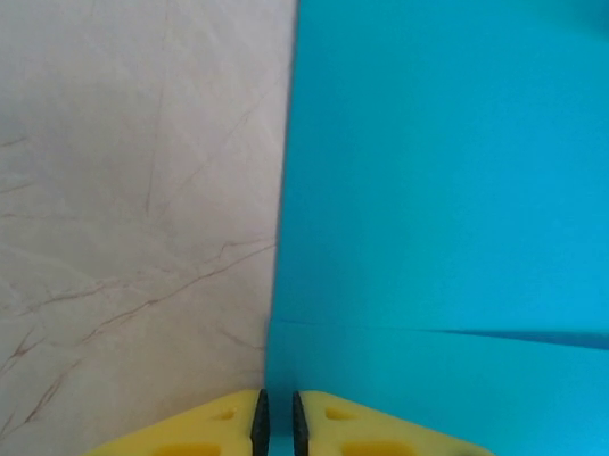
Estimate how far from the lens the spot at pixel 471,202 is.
Approx. 10.4 cm

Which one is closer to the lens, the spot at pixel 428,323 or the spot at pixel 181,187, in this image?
The spot at pixel 181,187

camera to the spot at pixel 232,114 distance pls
Approx. 8.0 cm

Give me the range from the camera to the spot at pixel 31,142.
Approx. 6.6 cm

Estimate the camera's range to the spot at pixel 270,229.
Approx. 8.7 cm

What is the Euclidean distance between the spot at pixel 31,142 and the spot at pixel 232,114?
Approx. 3.3 cm

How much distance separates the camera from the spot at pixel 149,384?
Approx. 8.1 cm

